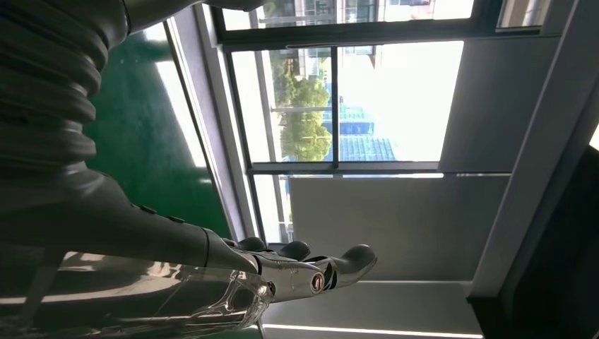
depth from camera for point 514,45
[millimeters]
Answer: Roughly 1433 mm.
